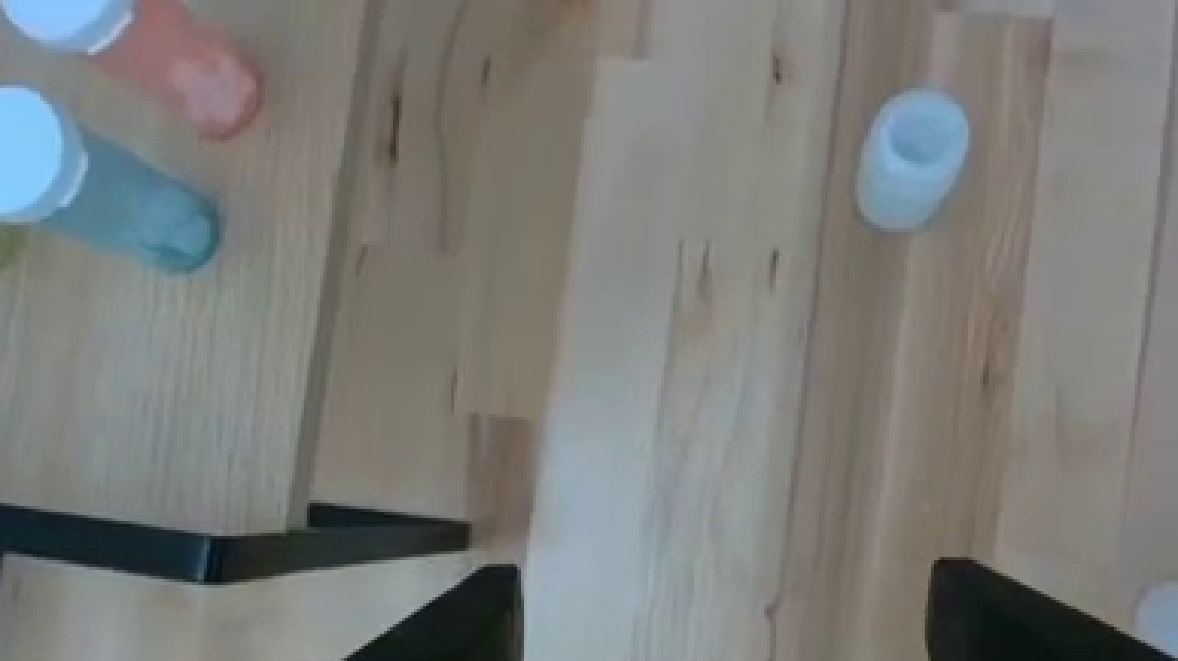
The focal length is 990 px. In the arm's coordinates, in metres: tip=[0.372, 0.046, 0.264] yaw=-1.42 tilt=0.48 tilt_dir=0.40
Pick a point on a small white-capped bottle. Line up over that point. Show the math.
Small white-capped bottle: at (917, 135)
Where the gripper would land: (755, 570)
Error right in the picture: about 0.055 m
Error up in the picture: about 0.141 m
Picture right, in the arm's axes = (cos(yaw), sin(yaw)) = (cos(-1.42), sin(-1.42)) = (0.150, -0.989)
Picture up, in the arm's axes = (-sin(yaw), cos(yaw)) = (0.989, 0.150)
Move = error right * picture right + error up * picture up = 0.055 * (0.150, -0.989) + 0.141 * (0.989, 0.150) = (0.148, -0.033) m
Target = tip + move = (0.372, 0.046) + (0.148, -0.033) = (0.520, 0.013) m
Distance to move = sqrt(0.148^2 + (-0.033)^2) = 0.152 m
Lined up to begin with (within 0.02 m)? 0.152 >= 0.02, so no
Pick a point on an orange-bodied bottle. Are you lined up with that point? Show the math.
Orange-bodied bottle: at (86, 1)
Where the gripper would land: (755, 570)
Error right in the picture: about -0.130 m
Error up in the picture: about 0.117 m
Picture right, in the arm's axes = (cos(yaw), sin(yaw)) = (cos(-1.42), sin(-1.42)) = (0.150, -0.989)
Picture up, in the arm's axes = (-sin(yaw), cos(yaw)) = (0.989, 0.150)
Move = error right * picture right + error up * picture up = -0.130 * (0.150, -0.989) + 0.117 * (0.989, 0.150) = (0.096, 0.146) m
Target = tip + move = (0.372, 0.046) + (0.096, 0.146) = (0.468, 0.192) m
Distance to move = sqrt(0.096^2 + 0.146^2) = 0.175 m
Lined up (within 0.02 m)? 0.175 >= 0.02, so no
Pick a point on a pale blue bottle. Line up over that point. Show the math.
Pale blue bottle: at (38, 172)
Where the gripper would land: (755, 570)
Error right in the picture: about -0.139 m
Error up in the picture: about 0.082 m
Picture right, in the arm's axes = (cos(yaw), sin(yaw)) = (cos(-1.42), sin(-1.42)) = (0.150, -0.989)
Picture up, in the arm's axes = (-sin(yaw), cos(yaw)) = (0.989, 0.150)
Move = error right * picture right + error up * picture up = -0.139 * (0.150, -0.989) + 0.082 * (0.989, 0.150) = (0.060, 0.150) m
Target = tip + move = (0.372, 0.046) + (0.060, 0.150) = (0.432, 0.196) m
Distance to move = sqrt(0.060^2 + 0.150^2) = 0.162 m
Lined up to begin with (within 0.02 m)? 0.162 >= 0.02, so no
